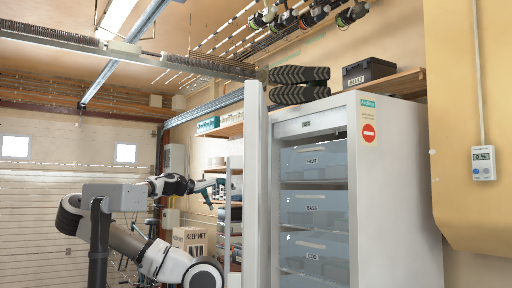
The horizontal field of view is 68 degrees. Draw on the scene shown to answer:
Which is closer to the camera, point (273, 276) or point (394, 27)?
point (273, 276)

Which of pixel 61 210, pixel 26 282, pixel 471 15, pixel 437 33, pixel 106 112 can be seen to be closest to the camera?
pixel 61 210

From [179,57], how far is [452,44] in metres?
1.727

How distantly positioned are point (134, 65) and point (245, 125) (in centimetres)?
327.7

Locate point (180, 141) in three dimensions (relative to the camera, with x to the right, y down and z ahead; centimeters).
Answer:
(-105.8, -3.5, 531.6)

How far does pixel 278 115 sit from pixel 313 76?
12.22 inches

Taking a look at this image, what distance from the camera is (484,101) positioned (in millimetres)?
1543

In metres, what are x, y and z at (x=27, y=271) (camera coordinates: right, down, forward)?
(-2.642, 1.474, 4.386)

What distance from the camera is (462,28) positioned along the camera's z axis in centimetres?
164.5

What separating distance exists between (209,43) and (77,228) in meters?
2.868

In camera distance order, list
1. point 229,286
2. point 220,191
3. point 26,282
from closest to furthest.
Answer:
point 229,286
point 220,191
point 26,282

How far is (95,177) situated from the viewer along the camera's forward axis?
4881 mm

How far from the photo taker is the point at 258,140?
4.925ft

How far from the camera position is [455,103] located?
1.646 meters

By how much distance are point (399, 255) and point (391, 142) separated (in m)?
0.514

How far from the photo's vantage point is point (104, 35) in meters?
3.315

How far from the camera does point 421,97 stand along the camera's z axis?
2.123 metres

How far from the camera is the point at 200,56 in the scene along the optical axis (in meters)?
3.055

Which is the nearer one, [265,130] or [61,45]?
[265,130]

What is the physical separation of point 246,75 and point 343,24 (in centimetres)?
100.7

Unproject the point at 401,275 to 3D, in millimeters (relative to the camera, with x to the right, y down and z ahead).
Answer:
(656, 593, 1710)

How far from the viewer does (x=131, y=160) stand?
515.0cm
